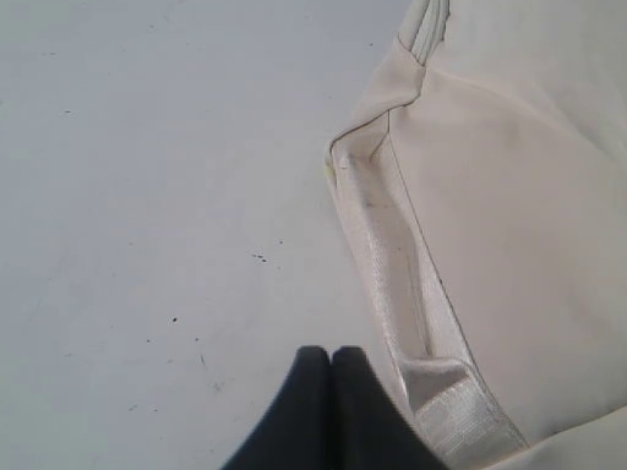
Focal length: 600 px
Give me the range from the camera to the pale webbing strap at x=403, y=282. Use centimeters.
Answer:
Estimated at 26.1 cm.
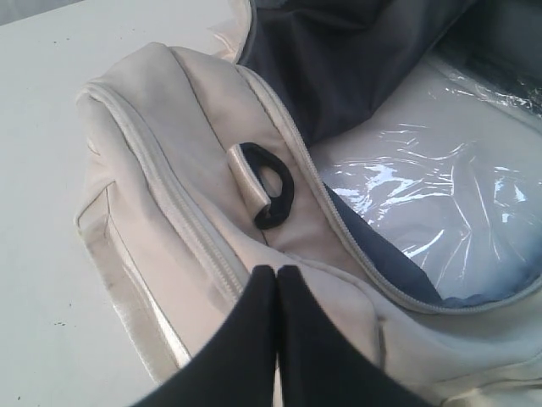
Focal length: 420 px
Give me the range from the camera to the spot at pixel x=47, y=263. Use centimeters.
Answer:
Estimated at 37.3 cm.
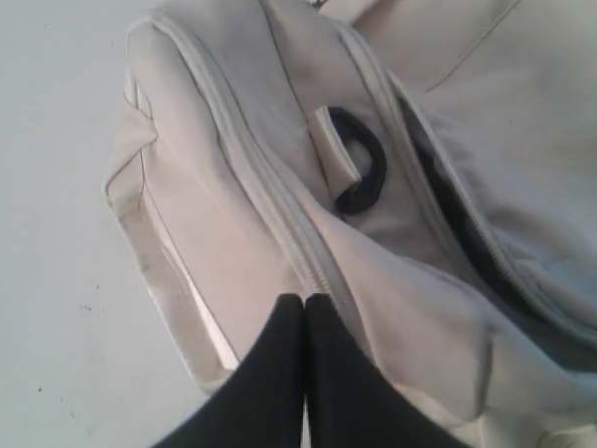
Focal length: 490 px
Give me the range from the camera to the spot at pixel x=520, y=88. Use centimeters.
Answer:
Estimated at 35.0 cm.
